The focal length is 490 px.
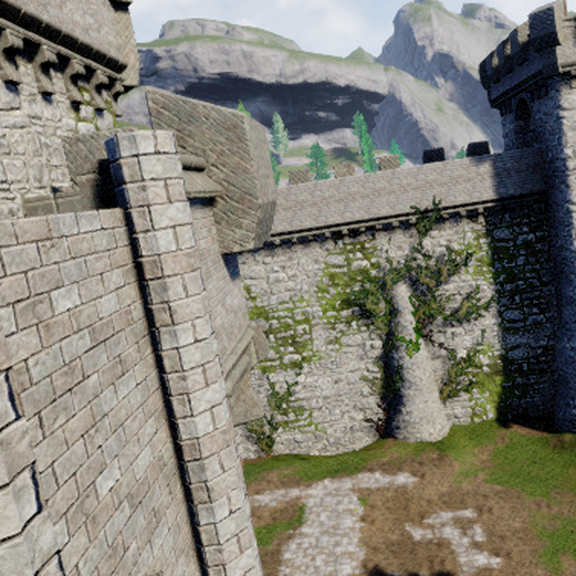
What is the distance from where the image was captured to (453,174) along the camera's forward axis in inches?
1041

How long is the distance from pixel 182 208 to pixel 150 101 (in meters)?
2.16

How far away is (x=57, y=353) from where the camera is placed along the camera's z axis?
3.95 m

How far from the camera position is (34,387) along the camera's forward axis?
3678 mm

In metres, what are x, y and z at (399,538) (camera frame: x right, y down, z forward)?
(5.14, 11.15, 22.49)

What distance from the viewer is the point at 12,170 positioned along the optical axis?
9.16 meters

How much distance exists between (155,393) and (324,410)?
87.3 feet

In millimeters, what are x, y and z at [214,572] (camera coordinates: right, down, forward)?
(-728, 3033, 5783)

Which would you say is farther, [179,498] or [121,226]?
[179,498]

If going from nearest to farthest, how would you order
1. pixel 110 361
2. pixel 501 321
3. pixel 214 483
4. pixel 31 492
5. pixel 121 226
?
pixel 31 492 < pixel 110 361 < pixel 121 226 < pixel 214 483 < pixel 501 321

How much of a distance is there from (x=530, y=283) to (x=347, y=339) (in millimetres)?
11589

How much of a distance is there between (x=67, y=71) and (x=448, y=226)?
21.6 meters

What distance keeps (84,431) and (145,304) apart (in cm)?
151

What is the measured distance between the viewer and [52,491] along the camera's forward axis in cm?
374

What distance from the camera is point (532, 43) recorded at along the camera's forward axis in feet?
72.6

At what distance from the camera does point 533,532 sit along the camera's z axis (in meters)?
21.1

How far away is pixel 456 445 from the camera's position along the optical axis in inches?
1115

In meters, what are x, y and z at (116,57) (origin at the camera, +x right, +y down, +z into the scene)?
(-4.16, -5.77, 12.52)

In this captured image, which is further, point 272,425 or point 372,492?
point 272,425

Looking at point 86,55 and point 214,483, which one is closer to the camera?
point 214,483

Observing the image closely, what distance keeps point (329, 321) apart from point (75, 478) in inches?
1027

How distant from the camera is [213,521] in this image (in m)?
5.66

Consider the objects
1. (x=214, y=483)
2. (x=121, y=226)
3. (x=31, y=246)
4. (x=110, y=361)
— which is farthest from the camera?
(x=214, y=483)
